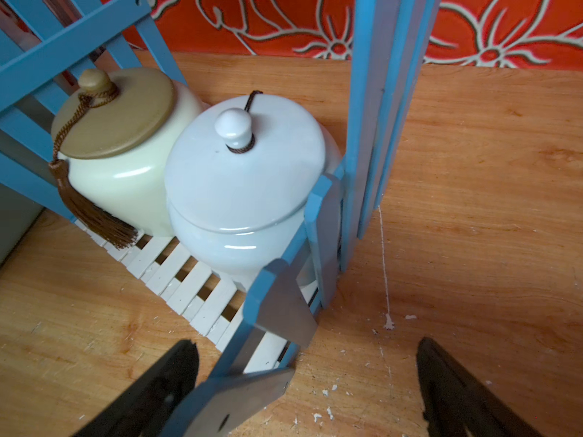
- How far off is pixel (92, 397) from whoever took this picture?
- Roughly 9.1 inches.
- How far is pixel (573, 191) to pixel (121, 416)?
- Roughly 15.3 inches.
- From where this photo was taken, how far away is pixel (121, 416)?
- Roughly 2.5 inches.
- Pixel (480, 304) — depth?
- Roughly 8.3 inches.
- How far is pixel (573, 191) from where the picture was taken?
- Roughly 9.4 inches.
- Give me the range from the camera to pixel (24, 314).
- Roughly 10.9 inches.
- Order pixel (576, 299) and pixel (450, 91) by distance to the camera: which is closest?
- Pixel (576, 299).
